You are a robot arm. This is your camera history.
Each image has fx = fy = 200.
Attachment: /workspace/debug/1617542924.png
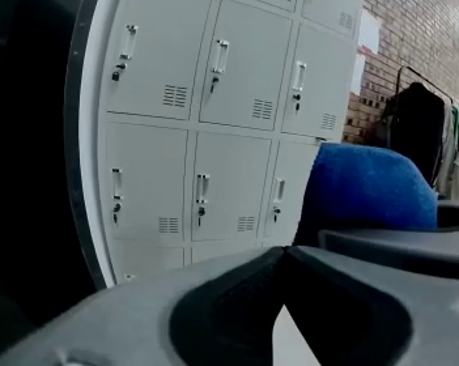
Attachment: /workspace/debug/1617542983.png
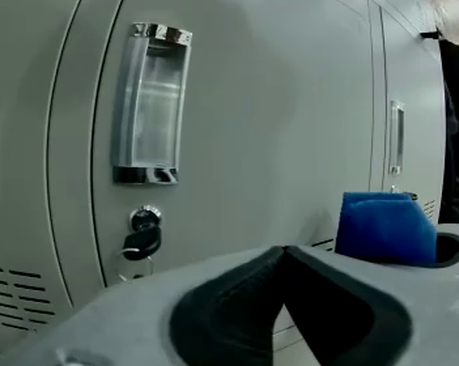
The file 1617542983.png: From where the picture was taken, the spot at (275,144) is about 15.1 cm away.
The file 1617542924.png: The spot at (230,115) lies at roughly 63.8 cm from the camera.
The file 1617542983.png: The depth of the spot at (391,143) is 19.6 cm.
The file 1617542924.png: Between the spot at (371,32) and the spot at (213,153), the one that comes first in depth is the spot at (213,153).
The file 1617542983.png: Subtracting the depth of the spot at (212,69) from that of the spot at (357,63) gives 3.3 cm.
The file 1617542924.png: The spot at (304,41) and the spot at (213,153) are 52.7 cm apart.
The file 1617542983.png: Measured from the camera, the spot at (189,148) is 13.5 cm away.
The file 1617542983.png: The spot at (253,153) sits 14.8 cm from the camera.
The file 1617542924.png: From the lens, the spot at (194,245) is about 78.6 cm away.
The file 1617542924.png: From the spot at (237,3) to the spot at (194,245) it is 88.0 cm.
